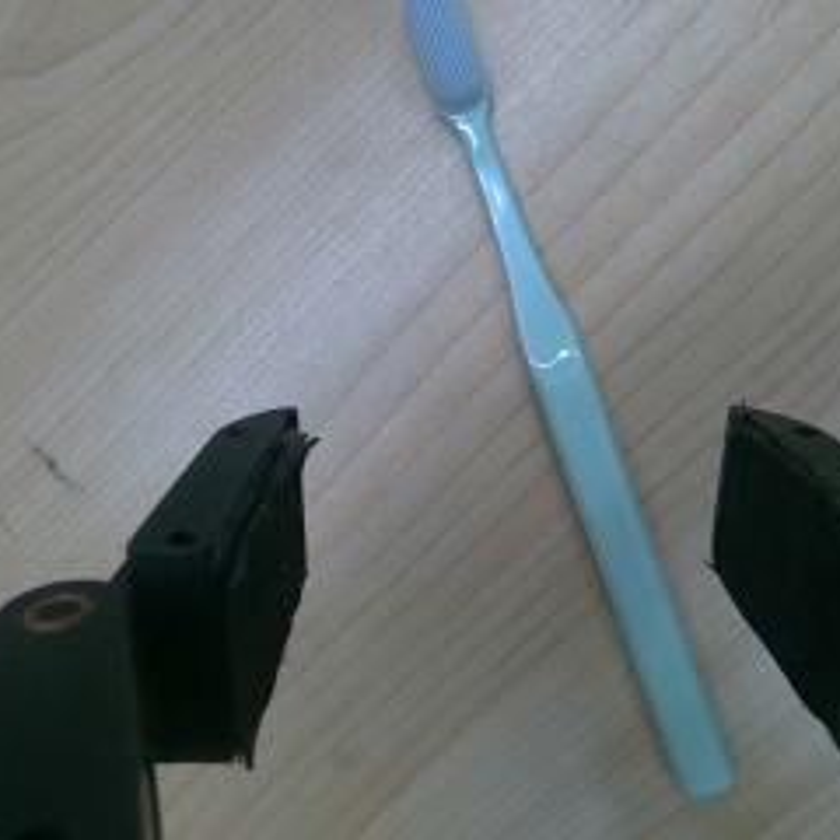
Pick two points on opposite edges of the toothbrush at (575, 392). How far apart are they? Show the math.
Real size: about 1.2 cm
Opposite edges: (540, 405), (596, 385)
Size in pixels = sqrt((596 - 540)^2 + (405 - 385)^2) = 59 px
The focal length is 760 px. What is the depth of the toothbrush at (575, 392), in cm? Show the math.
Depth = focal length * real size / size in pixels = 760 * 1.2 / 59 = 15.5 cm
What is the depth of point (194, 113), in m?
0.166
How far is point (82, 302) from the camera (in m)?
0.176
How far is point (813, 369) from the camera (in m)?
0.159
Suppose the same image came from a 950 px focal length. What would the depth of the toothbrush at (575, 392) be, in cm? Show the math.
Depth = focal length * real size / size in pixels = 950 * 1.2 / 59 = 19.3 cm
